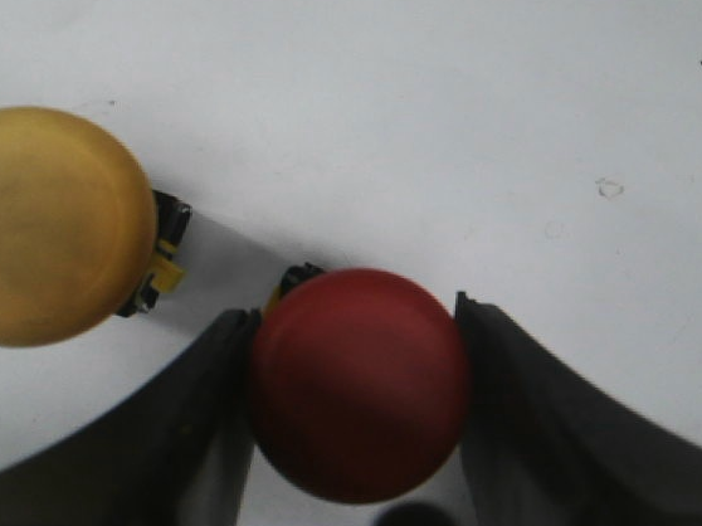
> width of the red button at (360, 386)?
3.7 cm or so.
